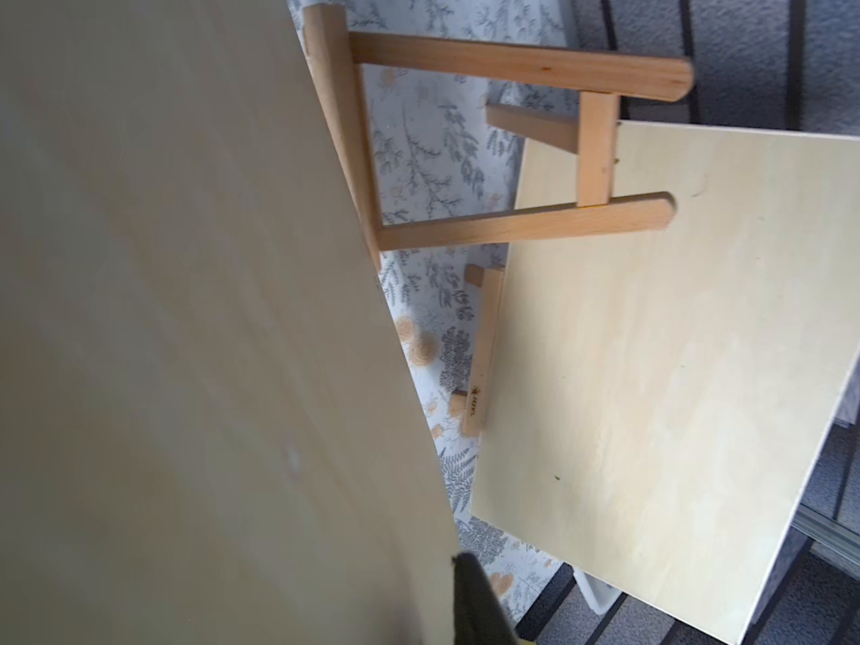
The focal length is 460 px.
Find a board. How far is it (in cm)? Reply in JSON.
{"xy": [678, 342], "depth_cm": 41.9}
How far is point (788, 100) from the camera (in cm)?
43.0
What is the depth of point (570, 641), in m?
0.893
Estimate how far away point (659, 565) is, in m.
0.469
